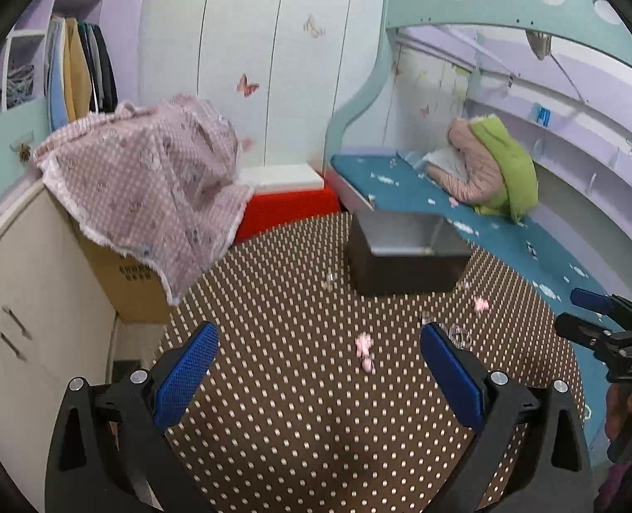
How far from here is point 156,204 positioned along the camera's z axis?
0.63 metres

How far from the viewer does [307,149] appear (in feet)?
4.87

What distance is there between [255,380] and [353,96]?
5.197 feet

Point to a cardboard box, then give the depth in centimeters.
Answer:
(128, 284), 81.3 centimeters

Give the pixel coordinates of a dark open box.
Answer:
[406,250]

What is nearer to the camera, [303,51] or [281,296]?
[281,296]

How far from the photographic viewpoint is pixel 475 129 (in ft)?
3.58

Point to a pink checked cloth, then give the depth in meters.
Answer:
(153,188), 0.604 meters

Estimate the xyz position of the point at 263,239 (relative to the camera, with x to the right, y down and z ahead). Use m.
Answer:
(-0.078, -0.025, 0.369)

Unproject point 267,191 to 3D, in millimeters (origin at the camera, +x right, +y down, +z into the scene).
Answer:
(-249, -330, 1253)

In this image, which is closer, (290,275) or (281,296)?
(281,296)

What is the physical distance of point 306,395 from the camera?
0.656 ft

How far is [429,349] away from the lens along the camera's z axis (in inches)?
3.91

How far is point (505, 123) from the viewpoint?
48.60 inches

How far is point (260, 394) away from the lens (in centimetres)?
19.6

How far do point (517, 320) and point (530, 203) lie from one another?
49.41 inches

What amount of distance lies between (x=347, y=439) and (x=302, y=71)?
5.060 ft

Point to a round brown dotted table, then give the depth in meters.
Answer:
[298,400], 0.196 meters

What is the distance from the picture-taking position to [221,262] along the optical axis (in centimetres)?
32.0

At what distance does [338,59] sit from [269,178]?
2.734 ft
